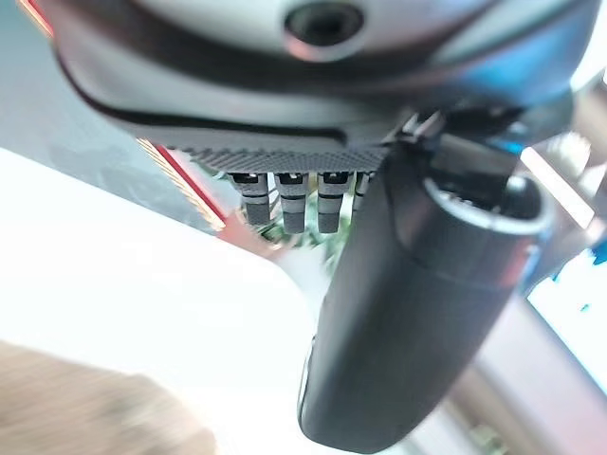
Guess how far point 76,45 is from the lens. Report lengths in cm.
4.4 cm
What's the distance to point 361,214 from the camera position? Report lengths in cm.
6.1 cm
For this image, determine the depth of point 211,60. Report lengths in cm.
4.5 cm
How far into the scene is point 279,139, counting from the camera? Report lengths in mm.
63 mm
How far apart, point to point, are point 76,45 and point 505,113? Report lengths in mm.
72 mm
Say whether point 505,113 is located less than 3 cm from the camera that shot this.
Nope
